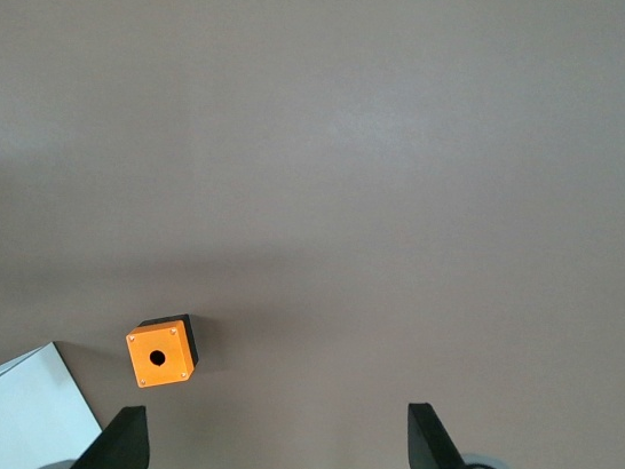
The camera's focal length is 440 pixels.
<question>Tell me the distance from the viewpoint to pixel (469, 224). Answer in centimetres. Use a full sentence.</question>
<answer>Measured from the camera, pixel (469, 224) is 64.3 centimeters away.</answer>
<question>What distance separates pixel (221, 265) from the camera in centimetres? Use a full sentence.</question>
<answer>Pixel (221, 265) lies at roughly 64.6 centimeters from the camera.</answer>
<question>Let me check the distance from pixel (221, 265) to pixel (353, 403). Answer in centimetres. Use a full sentence.</question>
<answer>As the crow flies, pixel (221, 265) to pixel (353, 403) is 29.2 centimeters.</answer>
<question>Roughly how far is pixel (299, 415) from pixel (298, 87) in the actual scene in centimetres? Use a full sentence.</question>
<answer>The Euclidean distance from pixel (299, 415) to pixel (298, 87) measures 48.8 centimeters.</answer>
<question>Estimate how far from the lens pixel (384, 1) is. Answer in centimetres. Use a full sentence.</question>
<answer>The estimated depth of pixel (384, 1) from the camera is 60.3 centimeters.</answer>
<question>What is the distance between the camera and pixel (299, 415) in centimetres? Use a full sentence.</question>
<answer>As far as I can tell, pixel (299, 415) is 67.8 centimeters from the camera.</answer>
